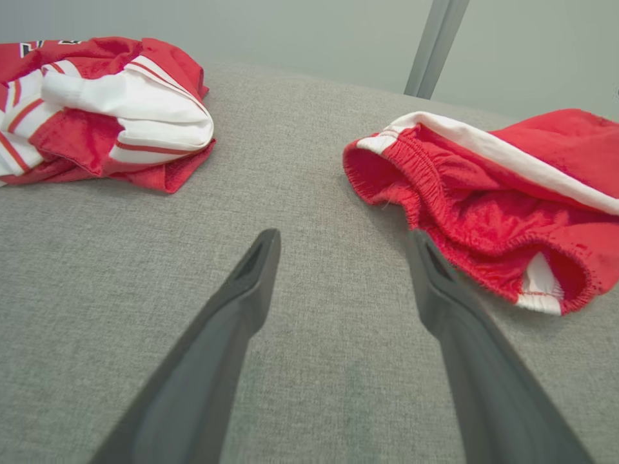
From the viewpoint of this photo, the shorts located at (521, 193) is 0.204 m away.
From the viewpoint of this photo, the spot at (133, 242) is 0.180 m away.
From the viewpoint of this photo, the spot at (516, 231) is 0.194 m away.
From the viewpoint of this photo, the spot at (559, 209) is 0.196 m away.
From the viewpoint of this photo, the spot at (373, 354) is 0.156 m away.
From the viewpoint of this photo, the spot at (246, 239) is 0.190 m away.
